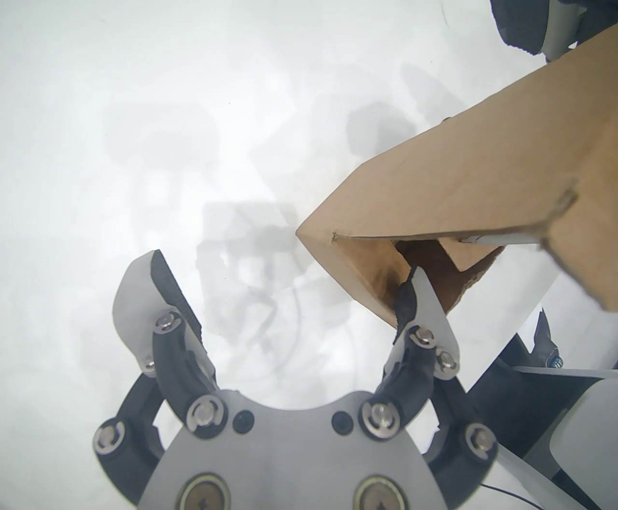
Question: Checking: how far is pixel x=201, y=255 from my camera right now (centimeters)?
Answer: ~16.5 centimeters

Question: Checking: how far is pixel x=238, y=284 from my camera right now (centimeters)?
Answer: ~17.3 centimeters

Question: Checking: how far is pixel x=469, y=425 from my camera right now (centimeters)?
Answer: ~6.2 centimeters

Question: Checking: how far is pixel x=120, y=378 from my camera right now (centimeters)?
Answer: ~16.4 centimeters

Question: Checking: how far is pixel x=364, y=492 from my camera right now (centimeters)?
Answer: ~4.5 centimeters

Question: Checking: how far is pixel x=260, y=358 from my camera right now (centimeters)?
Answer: ~18.5 centimeters

